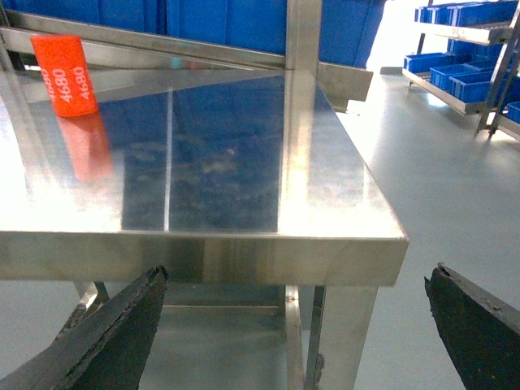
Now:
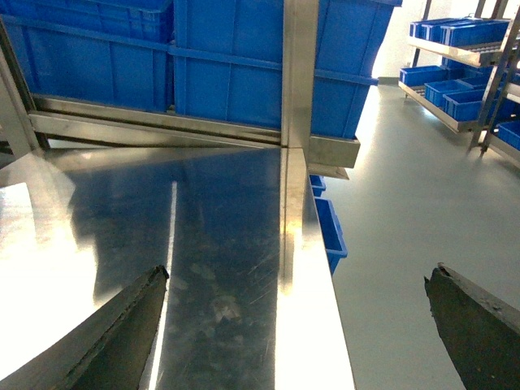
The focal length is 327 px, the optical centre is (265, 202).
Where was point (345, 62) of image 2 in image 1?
out of view
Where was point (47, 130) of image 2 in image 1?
[22, 48]
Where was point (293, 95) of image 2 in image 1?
[300, 3]
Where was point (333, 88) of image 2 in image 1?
[344, 5]
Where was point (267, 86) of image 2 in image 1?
[271, 2]
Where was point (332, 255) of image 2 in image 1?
hidden
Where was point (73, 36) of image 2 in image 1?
out of view
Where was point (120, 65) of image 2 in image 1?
out of view
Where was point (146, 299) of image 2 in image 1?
on the gripper
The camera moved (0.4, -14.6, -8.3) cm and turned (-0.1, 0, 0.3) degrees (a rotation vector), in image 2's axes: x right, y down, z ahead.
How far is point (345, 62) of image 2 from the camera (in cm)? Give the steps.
Same point in image 1: out of view, so can't triangulate
Estimated depth ~ 72.2 cm
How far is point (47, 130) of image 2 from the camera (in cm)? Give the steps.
Same point in image 1: (22, 48)
Lens distortion: small
With the camera's turn undone = (22, 48) rotated by (0.1, 0, -0.3) degrees = (21, 49)
Disparity in y = 49 - 130 = -81 px
Pixels from centre = 49 - 202 = -153 px
Depth = (focal length * move down - pixels from centre * move ahead) / disparity = (327 * (-14.6) - (-153) * (-8.3)) / (-81) = (-4774.2 - 1269.9) / (-81) = -6044.1 / (-81) = 74.6 cm
